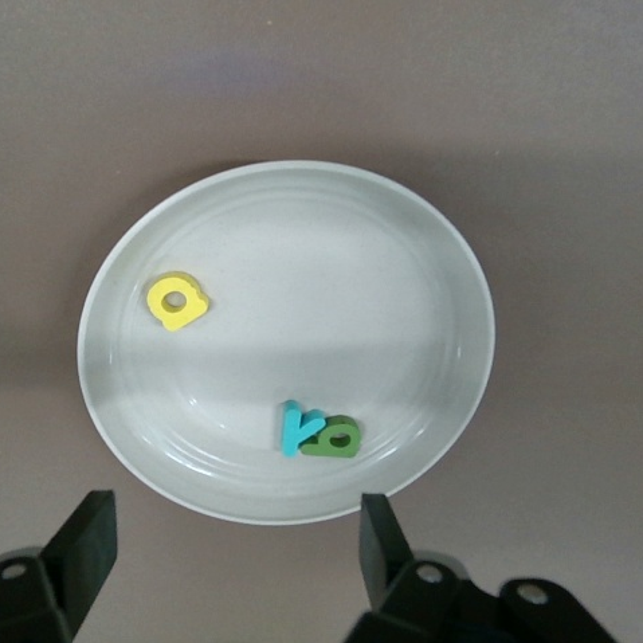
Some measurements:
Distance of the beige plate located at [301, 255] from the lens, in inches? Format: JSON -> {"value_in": 9.7}
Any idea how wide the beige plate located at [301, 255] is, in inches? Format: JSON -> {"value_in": 7.7}
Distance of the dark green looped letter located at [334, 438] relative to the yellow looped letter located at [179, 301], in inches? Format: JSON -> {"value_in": 4.6}
